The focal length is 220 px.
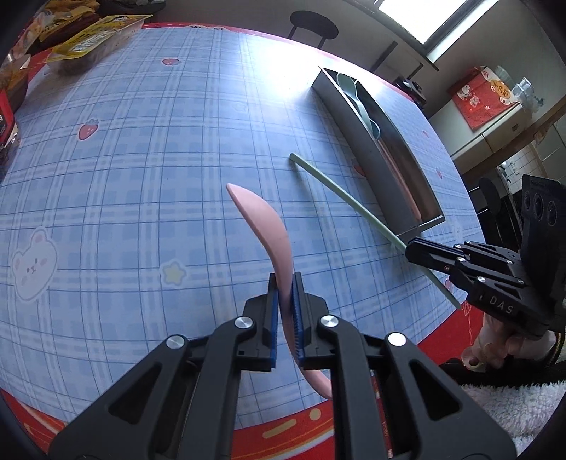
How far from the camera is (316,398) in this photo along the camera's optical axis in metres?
0.136

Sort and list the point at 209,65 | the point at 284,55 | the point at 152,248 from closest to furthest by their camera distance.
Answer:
the point at 152,248, the point at 209,65, the point at 284,55

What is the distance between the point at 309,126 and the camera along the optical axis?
255 mm

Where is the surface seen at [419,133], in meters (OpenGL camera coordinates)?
(0.353, 0.244, -0.446)

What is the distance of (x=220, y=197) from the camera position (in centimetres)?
17.1

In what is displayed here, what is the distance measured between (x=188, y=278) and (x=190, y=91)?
0.211m

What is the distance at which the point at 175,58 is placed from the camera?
218 millimetres

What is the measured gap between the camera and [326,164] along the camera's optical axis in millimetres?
237

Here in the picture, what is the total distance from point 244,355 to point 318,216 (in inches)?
6.10

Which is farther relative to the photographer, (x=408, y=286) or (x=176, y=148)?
(x=408, y=286)

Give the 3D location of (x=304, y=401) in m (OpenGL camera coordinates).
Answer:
(0.017, -0.139, -0.132)

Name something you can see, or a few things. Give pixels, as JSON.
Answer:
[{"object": "window", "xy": [435, 21]}, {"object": "red box", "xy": [484, 95]}, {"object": "counter", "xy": [501, 116]}]

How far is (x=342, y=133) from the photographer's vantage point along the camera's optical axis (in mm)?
277

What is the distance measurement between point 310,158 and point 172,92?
181mm

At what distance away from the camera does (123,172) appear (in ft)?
0.468

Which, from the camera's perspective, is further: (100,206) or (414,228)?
(414,228)

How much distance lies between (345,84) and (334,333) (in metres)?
0.355

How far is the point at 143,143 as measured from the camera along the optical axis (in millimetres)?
159
